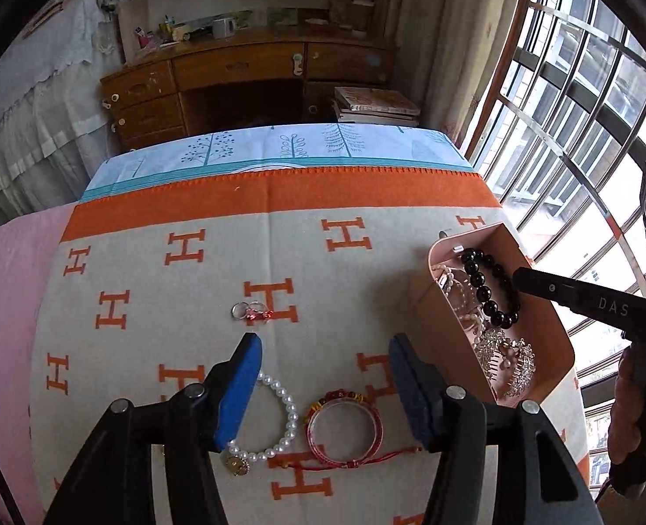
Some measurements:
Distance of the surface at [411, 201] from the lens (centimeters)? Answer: around 32.3 cm
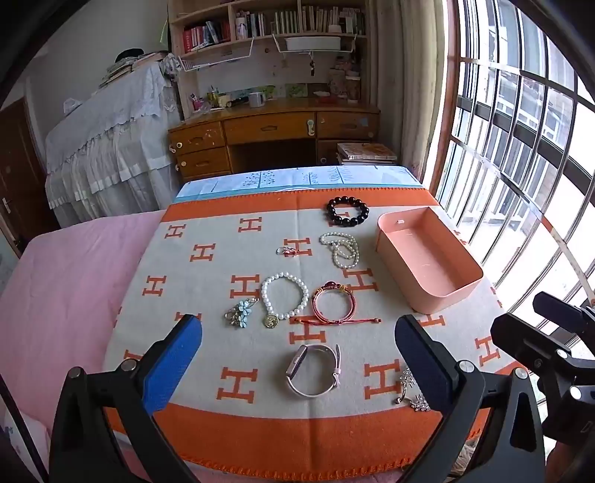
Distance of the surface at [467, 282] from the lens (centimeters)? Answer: around 30.0 cm
